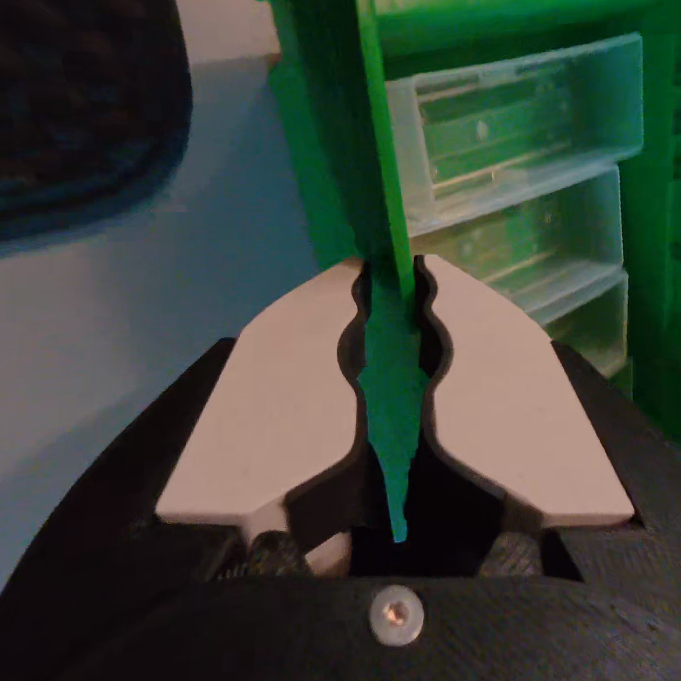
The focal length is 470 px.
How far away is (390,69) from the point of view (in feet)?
0.547

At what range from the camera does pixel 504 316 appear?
0.099 metres

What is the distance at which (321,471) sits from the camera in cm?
7.2

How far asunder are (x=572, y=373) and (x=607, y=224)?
0.198m

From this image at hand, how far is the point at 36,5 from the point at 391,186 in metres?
0.113

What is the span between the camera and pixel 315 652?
5.1cm

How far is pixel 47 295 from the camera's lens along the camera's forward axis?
0.173 meters

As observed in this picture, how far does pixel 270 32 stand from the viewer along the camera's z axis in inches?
6.81

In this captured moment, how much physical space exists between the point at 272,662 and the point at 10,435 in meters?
0.170

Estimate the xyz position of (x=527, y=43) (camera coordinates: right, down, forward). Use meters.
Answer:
(0.083, -0.131, 0.185)

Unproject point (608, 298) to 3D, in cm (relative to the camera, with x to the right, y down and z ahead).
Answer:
(15.8, -2.6, 25.7)

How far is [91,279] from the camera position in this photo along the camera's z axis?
0.177 m

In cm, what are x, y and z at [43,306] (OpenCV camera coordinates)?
(-10.0, -1.4, 17.4)

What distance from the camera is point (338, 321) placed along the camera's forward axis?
10.1cm

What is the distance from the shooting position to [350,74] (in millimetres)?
110
